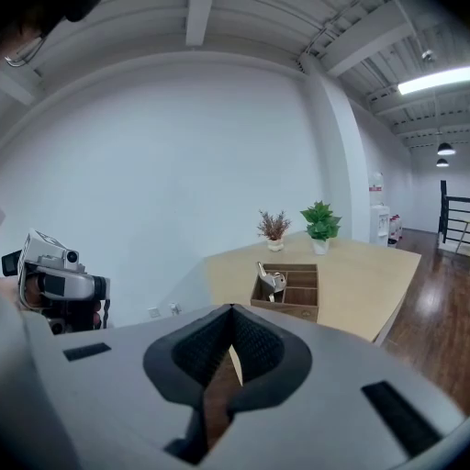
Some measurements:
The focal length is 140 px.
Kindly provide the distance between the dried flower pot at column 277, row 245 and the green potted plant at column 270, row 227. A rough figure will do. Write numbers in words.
Thirteen centimetres
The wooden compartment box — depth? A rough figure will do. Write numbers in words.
Thirty-six centimetres
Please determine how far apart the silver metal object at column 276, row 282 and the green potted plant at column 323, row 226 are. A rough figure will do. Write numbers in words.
Forty-six centimetres
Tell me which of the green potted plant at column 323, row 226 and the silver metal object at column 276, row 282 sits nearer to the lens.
The silver metal object
